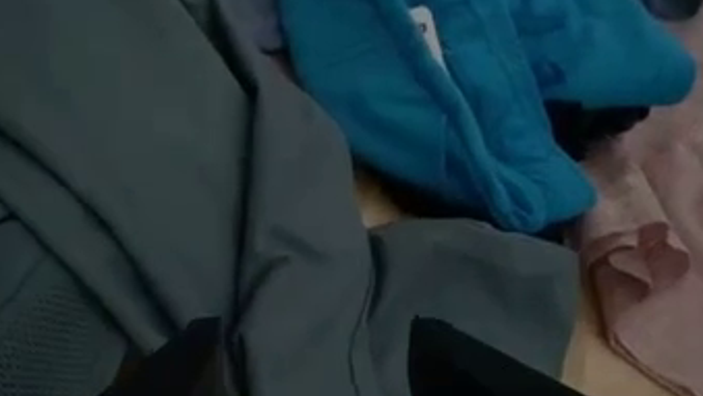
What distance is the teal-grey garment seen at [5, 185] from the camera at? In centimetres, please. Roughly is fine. The camera is 17 cm from the teal-grey garment seen at [5, 185].
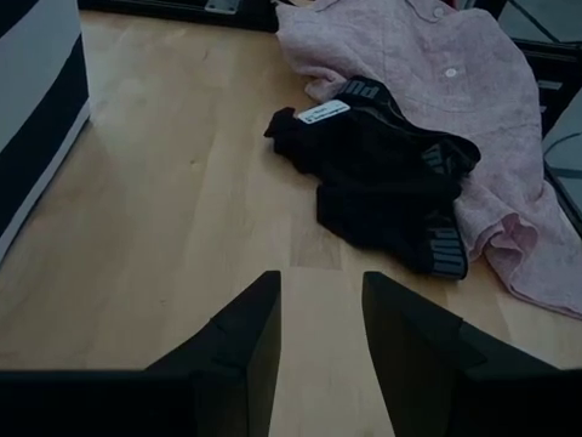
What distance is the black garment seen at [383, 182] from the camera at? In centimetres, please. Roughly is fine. The camera is 35 cm from the black garment seen at [383, 182].
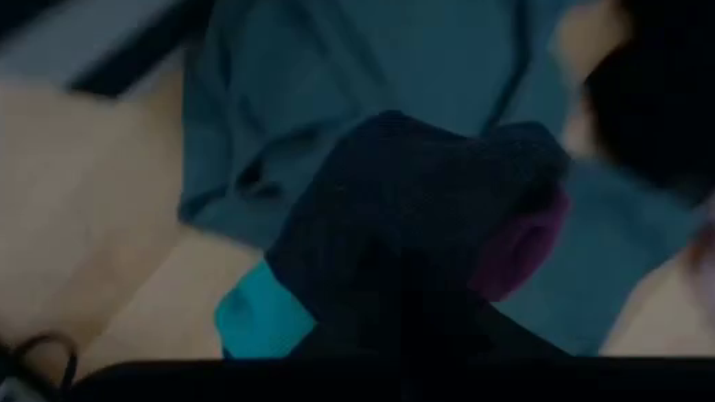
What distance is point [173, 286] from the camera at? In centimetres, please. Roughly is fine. The camera is 31 cm from point [173, 286].
